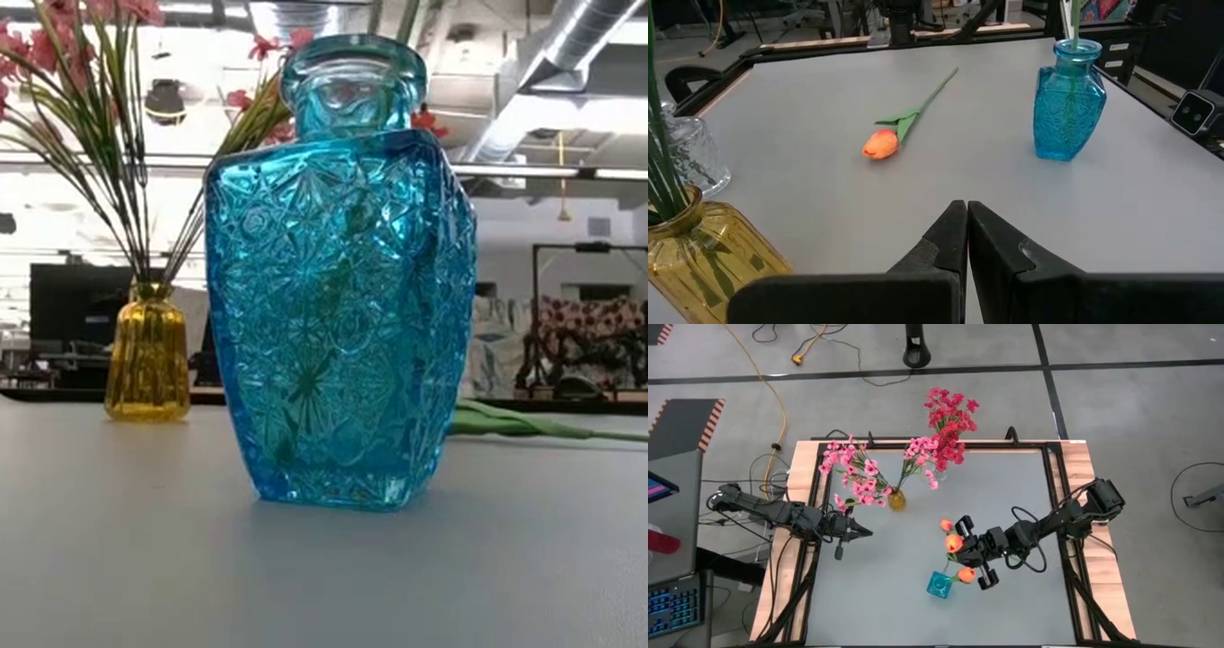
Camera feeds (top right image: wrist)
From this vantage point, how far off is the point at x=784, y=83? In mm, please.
578 millimeters
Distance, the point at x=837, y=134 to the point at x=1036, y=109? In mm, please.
275 millimeters
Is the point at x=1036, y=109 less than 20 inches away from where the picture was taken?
Yes
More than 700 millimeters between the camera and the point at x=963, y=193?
No
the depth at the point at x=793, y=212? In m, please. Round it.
0.31 meters
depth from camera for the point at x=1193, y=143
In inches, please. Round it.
14 inches
